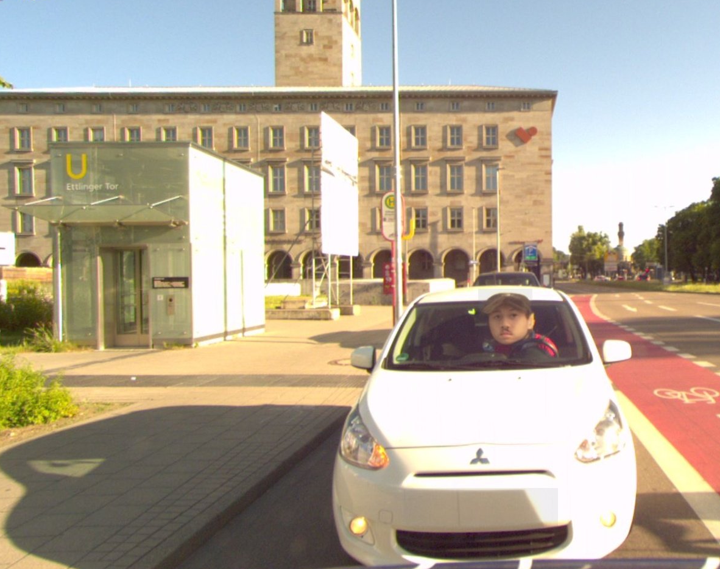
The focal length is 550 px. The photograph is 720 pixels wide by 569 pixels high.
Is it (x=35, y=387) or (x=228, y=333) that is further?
(x=228, y=333)

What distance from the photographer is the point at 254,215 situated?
1559 cm

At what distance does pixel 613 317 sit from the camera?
18.3m

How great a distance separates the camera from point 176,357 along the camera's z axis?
1269cm

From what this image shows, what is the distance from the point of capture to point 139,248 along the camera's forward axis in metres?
13.1

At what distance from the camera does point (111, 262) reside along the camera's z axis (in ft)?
45.0

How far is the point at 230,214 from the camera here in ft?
47.2

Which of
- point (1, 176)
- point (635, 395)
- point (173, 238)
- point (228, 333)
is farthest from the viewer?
point (1, 176)

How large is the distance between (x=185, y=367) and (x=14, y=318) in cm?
835

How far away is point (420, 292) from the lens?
28.4 meters

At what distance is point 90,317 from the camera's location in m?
13.7

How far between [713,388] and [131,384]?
8.53m

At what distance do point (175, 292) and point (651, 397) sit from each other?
381 inches

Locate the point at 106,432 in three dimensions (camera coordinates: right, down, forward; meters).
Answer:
(-2.46, 1.56, 6.91)

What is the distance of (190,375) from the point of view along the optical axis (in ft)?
33.5

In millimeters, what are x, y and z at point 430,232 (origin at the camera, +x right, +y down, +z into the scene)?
(7630, -5239, 56177)

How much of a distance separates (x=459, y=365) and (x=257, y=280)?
1163 cm

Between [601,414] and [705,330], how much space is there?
1284 cm

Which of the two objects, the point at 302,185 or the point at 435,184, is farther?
the point at 302,185

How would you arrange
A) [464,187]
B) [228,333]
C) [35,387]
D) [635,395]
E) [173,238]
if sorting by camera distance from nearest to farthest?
[635,395] → [35,387] → [173,238] → [228,333] → [464,187]

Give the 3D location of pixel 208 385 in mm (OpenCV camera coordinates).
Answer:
(-2008, 1476, 9193)

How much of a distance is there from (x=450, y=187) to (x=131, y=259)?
1777 inches

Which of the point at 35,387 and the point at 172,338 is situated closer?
the point at 35,387
